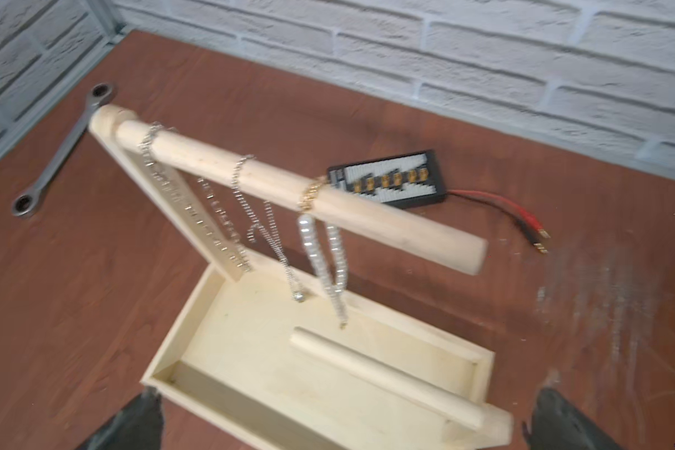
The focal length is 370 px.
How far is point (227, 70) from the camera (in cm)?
60.6
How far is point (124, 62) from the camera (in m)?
0.628
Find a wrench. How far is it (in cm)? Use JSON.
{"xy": [101, 92], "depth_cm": 59.4}
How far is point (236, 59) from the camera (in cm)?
61.7
